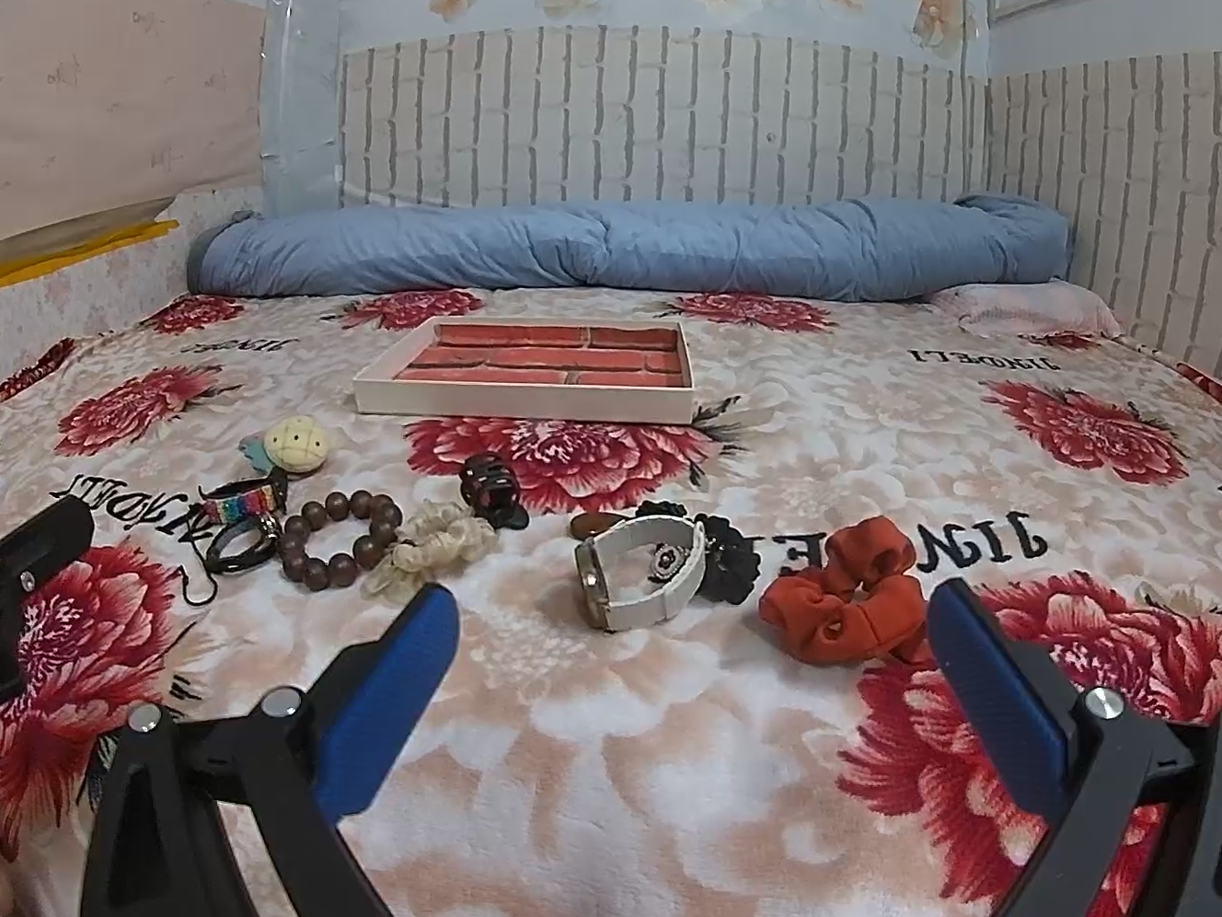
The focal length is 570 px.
Moving the orange scrunchie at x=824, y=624 over to the cream plush charm requires a horizontal shift in the frame to the left.
the on-screen vertical direction for getting the orange scrunchie to the cream plush charm is up
direction to move the cream plush charm to reach the white-strap watch, left or right: right
toward the orange scrunchie, the camera-relative depth direction for the cream plush charm: closer
